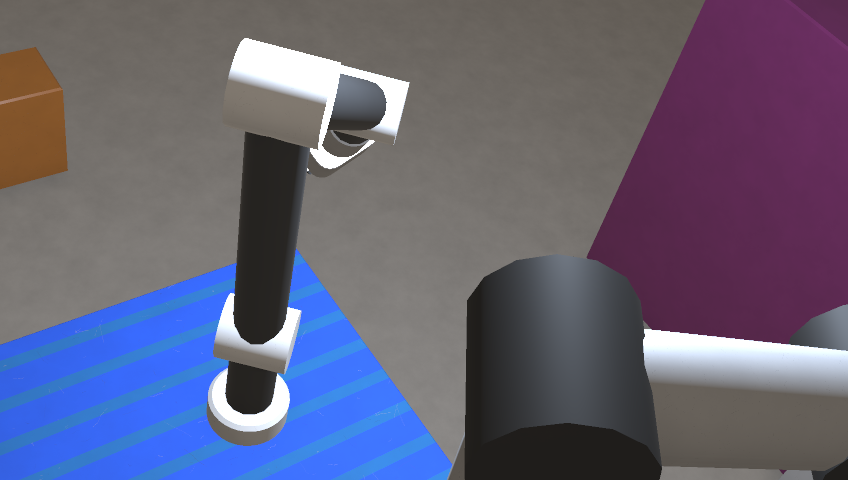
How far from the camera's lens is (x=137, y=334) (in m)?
1.17

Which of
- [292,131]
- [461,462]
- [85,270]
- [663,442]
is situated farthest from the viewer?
[85,270]

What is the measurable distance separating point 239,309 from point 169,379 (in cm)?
21.9

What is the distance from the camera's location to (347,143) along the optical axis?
1130mm

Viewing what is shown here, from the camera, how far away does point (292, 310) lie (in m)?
1.02

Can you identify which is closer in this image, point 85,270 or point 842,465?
point 842,465

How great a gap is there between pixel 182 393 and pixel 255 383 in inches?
4.85

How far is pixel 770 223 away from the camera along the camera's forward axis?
77.01 inches

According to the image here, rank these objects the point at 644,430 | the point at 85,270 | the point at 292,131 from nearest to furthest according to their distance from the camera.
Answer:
the point at 644,430 → the point at 292,131 → the point at 85,270

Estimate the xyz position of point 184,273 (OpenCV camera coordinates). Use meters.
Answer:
(-0.486, 0.068, 2.174)

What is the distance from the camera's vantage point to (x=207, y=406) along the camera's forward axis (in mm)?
1107

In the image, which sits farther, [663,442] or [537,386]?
[663,442]

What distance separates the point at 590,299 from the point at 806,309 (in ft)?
4.93

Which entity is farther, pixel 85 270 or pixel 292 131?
pixel 85 270

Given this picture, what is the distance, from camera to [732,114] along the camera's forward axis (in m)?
1.95

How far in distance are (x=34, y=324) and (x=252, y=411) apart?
1088 mm

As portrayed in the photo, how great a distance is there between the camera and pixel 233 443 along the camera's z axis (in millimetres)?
1101

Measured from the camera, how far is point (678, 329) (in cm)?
224.7

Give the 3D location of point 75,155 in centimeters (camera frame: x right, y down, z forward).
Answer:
(-75.9, -18.4, 233.4)

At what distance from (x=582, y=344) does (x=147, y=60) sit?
2.23m

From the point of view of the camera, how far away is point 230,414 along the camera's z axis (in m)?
1.09

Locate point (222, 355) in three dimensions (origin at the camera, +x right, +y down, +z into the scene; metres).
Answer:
(-0.191, 0.109, 1.015)

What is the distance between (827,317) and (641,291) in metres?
1.59
